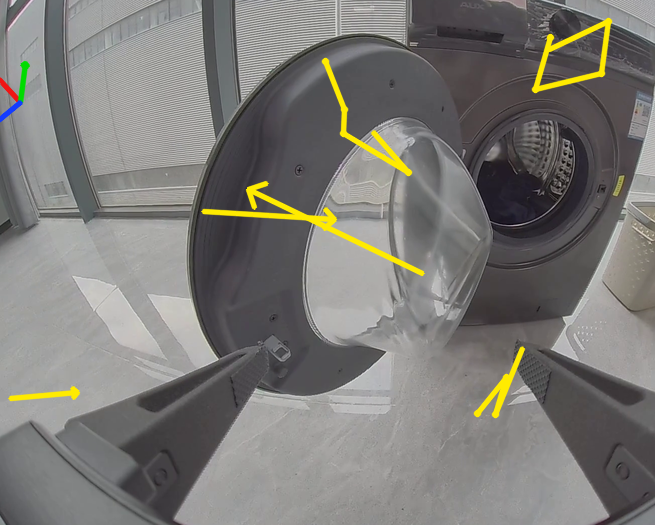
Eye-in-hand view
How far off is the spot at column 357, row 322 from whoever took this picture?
around 28.3 centimetres
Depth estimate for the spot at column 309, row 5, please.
around 80.5 centimetres
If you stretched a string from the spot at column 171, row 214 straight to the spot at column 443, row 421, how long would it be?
around 173.5 centimetres
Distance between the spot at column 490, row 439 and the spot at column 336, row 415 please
around 35.9 centimetres
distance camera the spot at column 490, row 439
around 46.7 centimetres
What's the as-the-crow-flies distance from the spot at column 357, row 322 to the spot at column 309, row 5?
around 126.9 centimetres
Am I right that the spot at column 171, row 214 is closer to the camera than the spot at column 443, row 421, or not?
nope
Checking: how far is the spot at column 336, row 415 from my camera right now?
around 59.7 centimetres
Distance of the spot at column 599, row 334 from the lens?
around 55.6 centimetres
